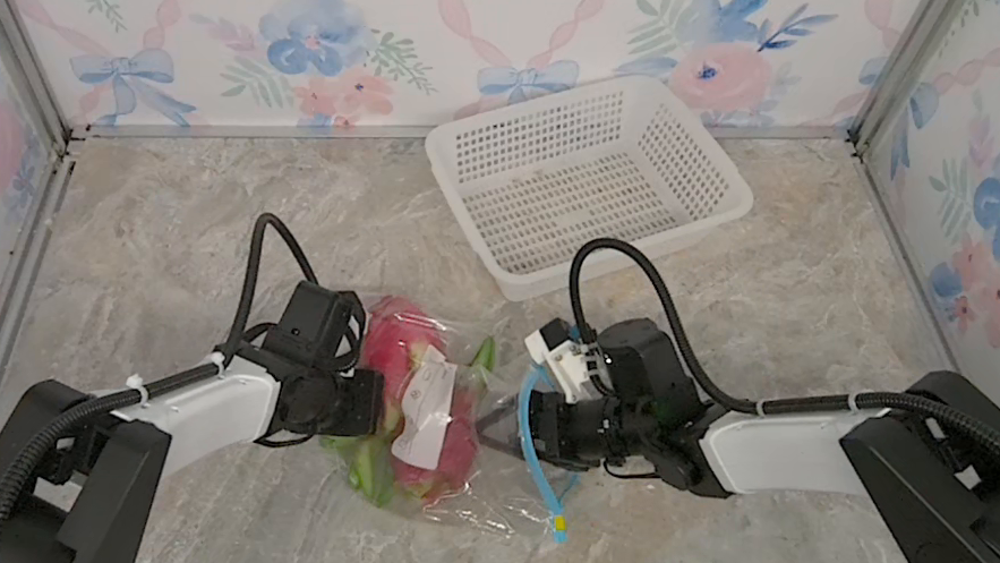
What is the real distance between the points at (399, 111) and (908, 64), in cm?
69.3
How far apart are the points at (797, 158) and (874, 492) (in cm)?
79.1
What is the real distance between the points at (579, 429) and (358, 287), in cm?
35.4
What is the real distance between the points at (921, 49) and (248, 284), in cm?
93.9
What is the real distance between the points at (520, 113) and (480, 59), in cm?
10.7
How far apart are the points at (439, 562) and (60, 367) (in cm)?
49.2
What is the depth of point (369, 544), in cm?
86.5
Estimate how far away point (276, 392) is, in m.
0.67
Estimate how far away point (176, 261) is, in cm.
108.6
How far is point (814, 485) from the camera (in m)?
0.59
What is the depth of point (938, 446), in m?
0.54
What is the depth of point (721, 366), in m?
0.99
